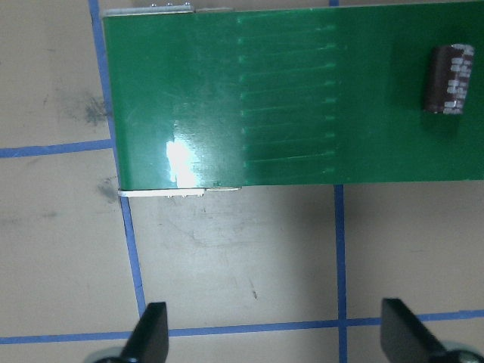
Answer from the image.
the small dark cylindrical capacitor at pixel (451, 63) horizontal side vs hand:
right
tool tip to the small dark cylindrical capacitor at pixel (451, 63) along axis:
14.4 centimeters
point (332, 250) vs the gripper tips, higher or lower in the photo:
higher
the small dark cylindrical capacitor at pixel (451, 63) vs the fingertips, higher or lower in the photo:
higher
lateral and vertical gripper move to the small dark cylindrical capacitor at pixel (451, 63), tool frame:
16.0 centimeters to the right / 14.2 centimeters up
